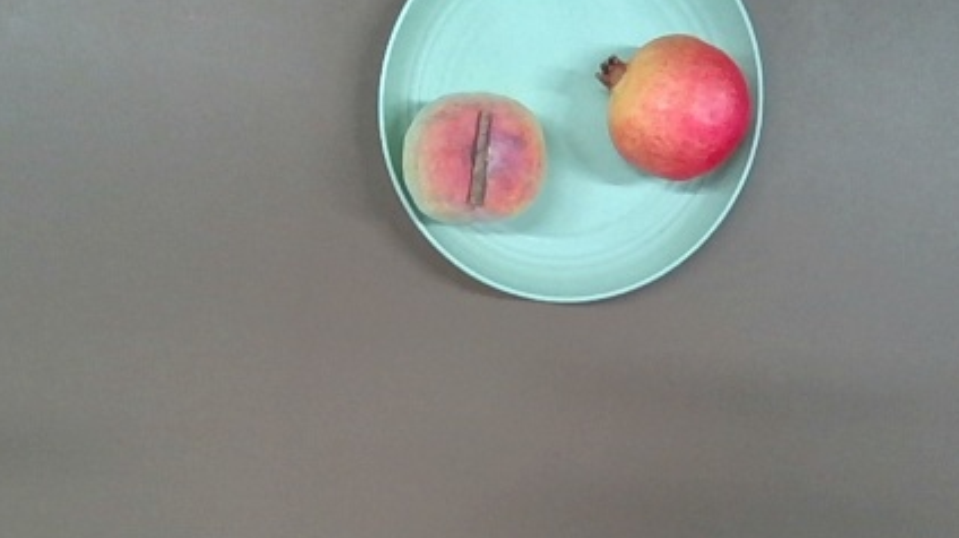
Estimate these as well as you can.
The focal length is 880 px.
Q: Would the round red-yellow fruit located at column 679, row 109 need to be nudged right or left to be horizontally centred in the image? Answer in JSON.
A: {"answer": "left"}
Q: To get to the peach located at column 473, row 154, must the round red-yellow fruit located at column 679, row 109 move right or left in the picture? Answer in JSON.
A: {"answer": "left"}
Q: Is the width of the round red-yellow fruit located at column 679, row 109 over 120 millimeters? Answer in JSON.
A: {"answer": false}
